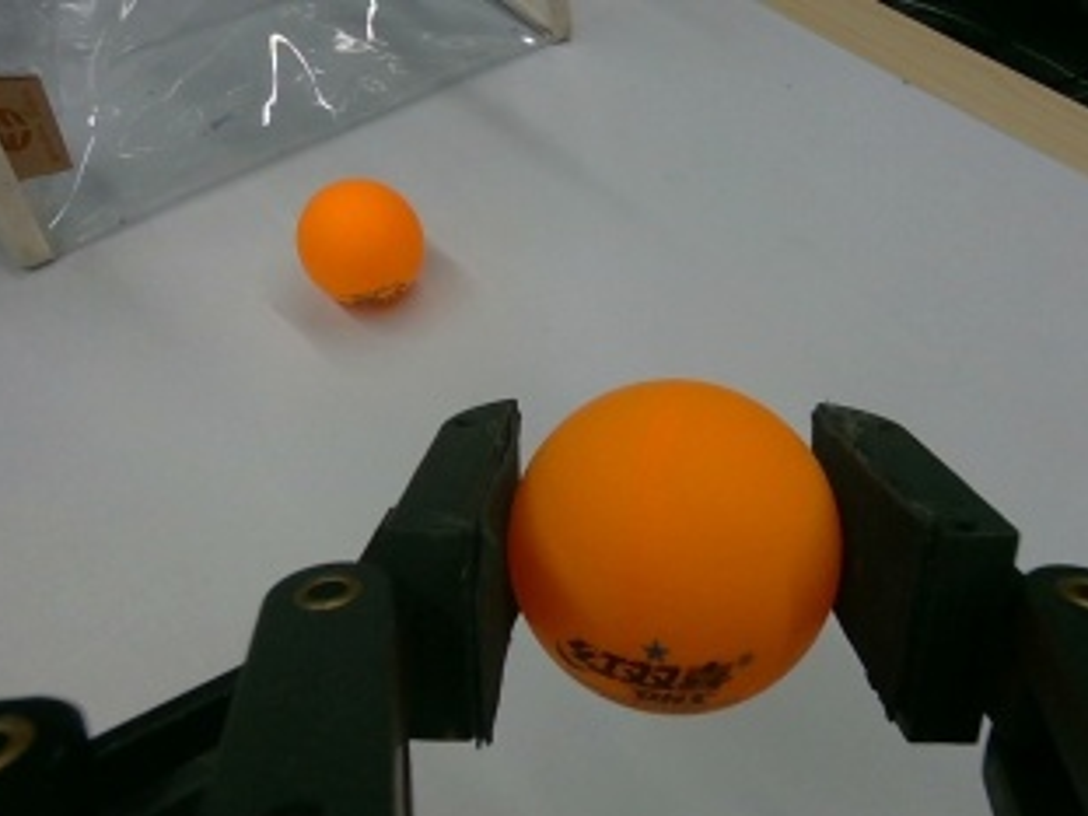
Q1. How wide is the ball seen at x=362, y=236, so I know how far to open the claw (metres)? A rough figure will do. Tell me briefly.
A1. Width-wise, the ball seen at x=362, y=236 comes in at 0.04 metres.

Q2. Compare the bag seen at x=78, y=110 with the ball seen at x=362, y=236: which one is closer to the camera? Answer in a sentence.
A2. Comparing the bag seen at x=78, y=110 and the ball seen at x=362, y=236, the smaller distance from the camera belongs to the ball.

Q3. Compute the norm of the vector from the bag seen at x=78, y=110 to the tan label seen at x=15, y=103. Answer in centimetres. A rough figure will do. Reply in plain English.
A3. Straight-line distance, the bag seen at x=78, y=110 to the tan label seen at x=15, y=103: 8 centimetres.

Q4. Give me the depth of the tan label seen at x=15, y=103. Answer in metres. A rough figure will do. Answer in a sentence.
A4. The estimated depth of the tan label seen at x=15, y=103 from the camera is 0.24 metres.

